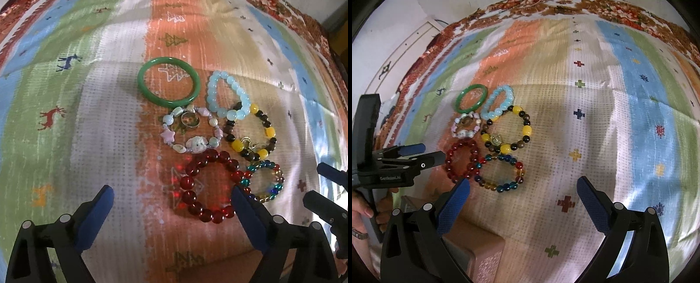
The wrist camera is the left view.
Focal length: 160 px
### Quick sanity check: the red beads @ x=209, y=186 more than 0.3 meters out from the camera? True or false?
false

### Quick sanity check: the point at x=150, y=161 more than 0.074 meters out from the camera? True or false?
true

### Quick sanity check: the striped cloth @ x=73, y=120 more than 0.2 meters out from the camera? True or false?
false

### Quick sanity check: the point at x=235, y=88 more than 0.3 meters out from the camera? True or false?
false

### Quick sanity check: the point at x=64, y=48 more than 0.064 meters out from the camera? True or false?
true

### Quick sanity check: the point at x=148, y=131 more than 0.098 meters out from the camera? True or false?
true

